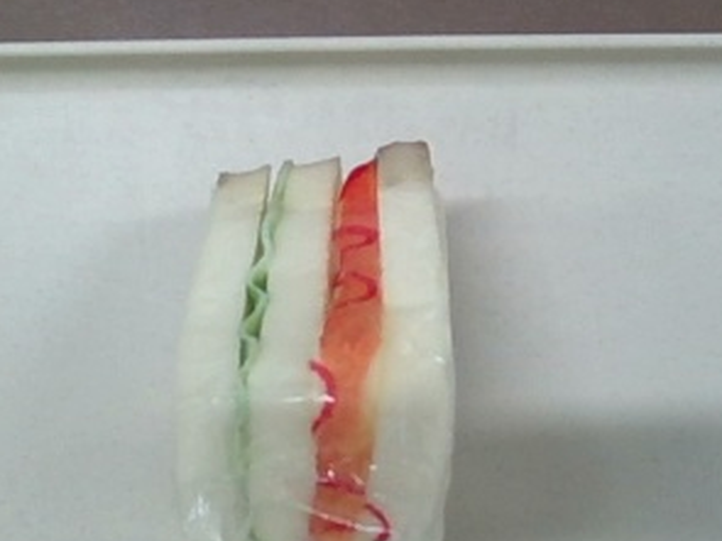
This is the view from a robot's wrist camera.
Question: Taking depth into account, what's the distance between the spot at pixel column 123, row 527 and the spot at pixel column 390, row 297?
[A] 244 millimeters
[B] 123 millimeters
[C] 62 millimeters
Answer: B

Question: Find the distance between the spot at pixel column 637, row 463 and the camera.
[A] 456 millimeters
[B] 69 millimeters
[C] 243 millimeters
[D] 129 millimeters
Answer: C

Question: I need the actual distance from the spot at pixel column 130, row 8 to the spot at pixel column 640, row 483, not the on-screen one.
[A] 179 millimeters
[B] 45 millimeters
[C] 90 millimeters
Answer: A

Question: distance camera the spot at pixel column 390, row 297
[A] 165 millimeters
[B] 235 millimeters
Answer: A

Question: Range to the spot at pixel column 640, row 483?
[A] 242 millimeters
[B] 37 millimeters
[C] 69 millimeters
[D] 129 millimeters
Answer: A

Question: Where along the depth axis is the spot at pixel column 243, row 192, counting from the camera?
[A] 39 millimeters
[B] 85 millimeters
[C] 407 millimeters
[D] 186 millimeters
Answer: D

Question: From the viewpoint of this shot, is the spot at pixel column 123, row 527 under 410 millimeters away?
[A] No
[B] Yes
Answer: B

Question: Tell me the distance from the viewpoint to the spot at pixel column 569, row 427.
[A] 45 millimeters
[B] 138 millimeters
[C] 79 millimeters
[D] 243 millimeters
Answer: D

